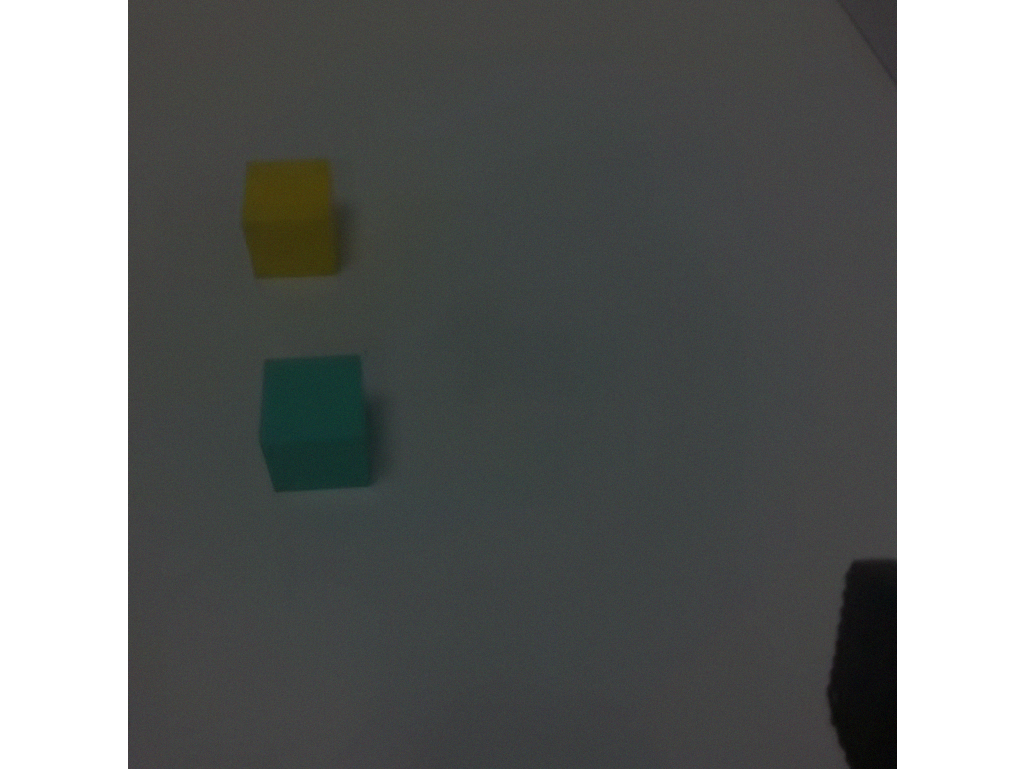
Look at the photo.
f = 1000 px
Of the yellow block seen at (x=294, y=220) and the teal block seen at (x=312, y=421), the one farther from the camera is the yellow block.
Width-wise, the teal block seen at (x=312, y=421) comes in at 4.1 cm.
